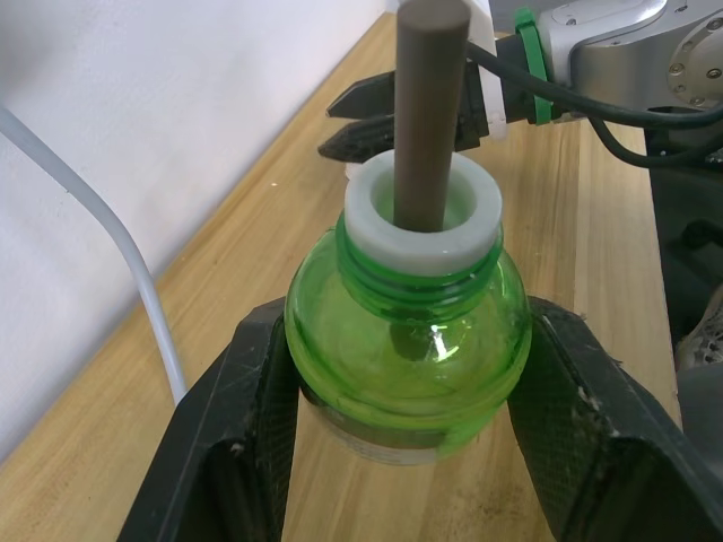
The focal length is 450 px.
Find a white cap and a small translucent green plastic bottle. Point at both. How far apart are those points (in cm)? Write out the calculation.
White cap: at (450, 251), depth ≈ 5.7 cm
Small translucent green plastic bottle: at (408, 322), depth ≈ 6.5 cm
Difference in the image plane ≈ 1.1 cm
Depth difference = 6.5 - 5.7 = 0.8 cm
Straight-line distance = √(difference in the image plane² + depth difference²) = √(1.1² + 0.8²) = 1.4 cm
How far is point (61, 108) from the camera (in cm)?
19.1
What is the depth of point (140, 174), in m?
0.247
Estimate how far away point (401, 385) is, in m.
0.067
